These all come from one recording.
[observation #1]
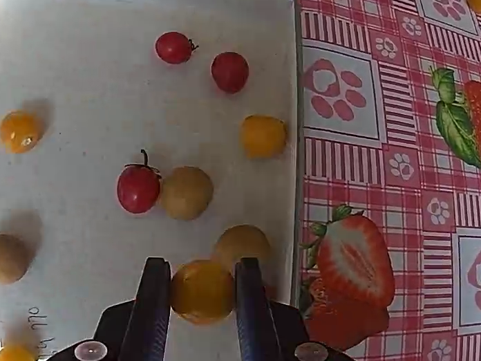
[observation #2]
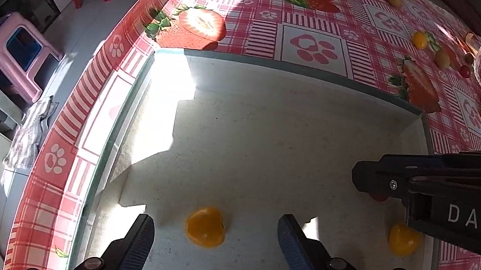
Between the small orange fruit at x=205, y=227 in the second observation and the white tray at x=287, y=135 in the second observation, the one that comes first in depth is the small orange fruit.
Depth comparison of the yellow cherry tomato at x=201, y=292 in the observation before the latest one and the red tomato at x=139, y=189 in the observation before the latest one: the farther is the red tomato.
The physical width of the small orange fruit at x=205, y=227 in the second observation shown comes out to 0.8 inches.
